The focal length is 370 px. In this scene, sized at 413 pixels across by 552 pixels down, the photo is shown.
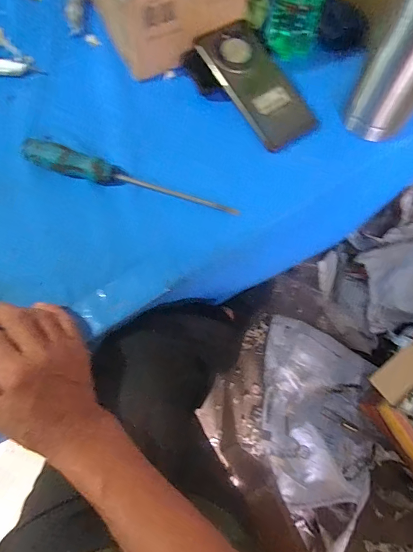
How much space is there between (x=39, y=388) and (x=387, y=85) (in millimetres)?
461

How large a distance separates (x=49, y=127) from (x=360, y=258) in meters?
0.728

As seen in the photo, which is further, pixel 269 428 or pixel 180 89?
pixel 269 428

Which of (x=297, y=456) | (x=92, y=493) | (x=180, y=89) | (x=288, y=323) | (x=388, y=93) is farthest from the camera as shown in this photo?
(x=288, y=323)

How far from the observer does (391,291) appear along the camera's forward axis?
0.873m

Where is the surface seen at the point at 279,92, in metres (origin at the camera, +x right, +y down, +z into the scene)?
(0.089, -0.222, 0.448)

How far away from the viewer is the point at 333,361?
0.965 m

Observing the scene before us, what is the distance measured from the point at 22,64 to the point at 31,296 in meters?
0.317

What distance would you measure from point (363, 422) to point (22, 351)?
2.786 feet

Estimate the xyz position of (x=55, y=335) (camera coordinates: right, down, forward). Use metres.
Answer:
(-0.141, 0.056, 0.345)

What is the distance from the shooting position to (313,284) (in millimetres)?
1015

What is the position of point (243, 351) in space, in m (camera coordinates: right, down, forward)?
(0.098, 0.203, 0.990)

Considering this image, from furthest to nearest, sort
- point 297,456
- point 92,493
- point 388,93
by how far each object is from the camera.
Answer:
point 297,456 → point 388,93 → point 92,493

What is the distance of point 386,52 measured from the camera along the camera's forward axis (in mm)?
374

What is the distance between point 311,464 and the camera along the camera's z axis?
84.3cm

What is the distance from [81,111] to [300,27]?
0.297 meters

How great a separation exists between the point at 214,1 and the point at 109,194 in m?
0.258

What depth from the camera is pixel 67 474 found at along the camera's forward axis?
316 mm

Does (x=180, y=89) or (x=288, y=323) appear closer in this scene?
(x=180, y=89)

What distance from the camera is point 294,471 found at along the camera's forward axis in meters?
0.842

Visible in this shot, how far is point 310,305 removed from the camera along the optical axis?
101.3 cm

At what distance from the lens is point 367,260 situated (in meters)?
0.886

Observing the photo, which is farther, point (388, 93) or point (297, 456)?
point (297, 456)
